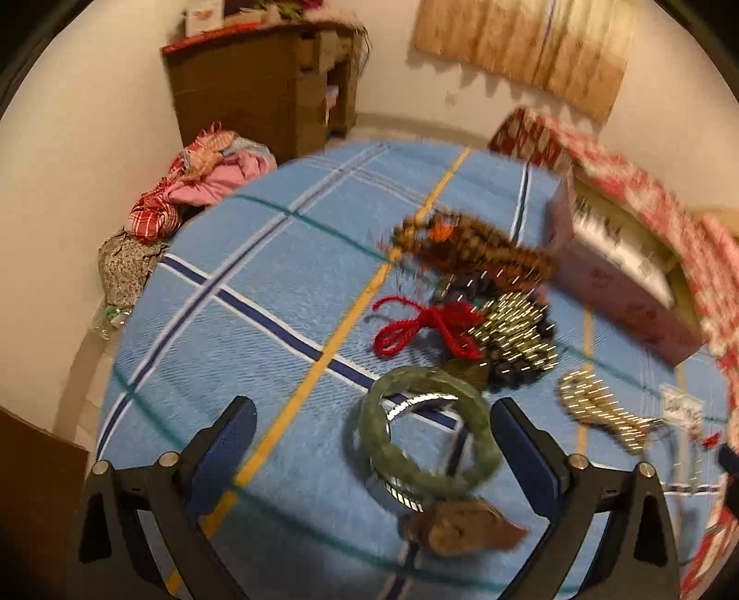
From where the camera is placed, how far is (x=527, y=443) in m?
0.075

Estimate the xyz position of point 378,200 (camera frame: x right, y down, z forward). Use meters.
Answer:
(0.004, -0.092, 0.209)

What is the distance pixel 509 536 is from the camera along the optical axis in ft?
0.291

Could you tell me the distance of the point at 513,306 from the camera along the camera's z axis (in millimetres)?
158

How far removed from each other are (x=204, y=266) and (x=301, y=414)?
11.0cm

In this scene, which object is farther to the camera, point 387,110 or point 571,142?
point 387,110

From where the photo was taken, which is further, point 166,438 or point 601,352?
point 601,352

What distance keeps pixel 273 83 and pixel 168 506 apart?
1106 mm

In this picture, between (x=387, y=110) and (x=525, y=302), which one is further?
(x=387, y=110)

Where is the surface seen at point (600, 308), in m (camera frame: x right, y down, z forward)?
(0.192, -0.008, 0.183)

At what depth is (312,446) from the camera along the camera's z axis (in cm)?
11.3

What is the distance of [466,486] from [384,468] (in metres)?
0.034

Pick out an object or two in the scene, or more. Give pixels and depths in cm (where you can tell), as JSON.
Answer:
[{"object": "blue checked desk", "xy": [259, 295], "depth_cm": 14.9}, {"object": "green jade bangle", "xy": [427, 427]}]

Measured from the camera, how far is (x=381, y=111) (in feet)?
5.532

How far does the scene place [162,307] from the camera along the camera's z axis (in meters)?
0.134

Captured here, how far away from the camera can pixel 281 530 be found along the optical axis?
87mm

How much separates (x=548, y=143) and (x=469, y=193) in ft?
2.515

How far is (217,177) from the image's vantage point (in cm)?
77.5
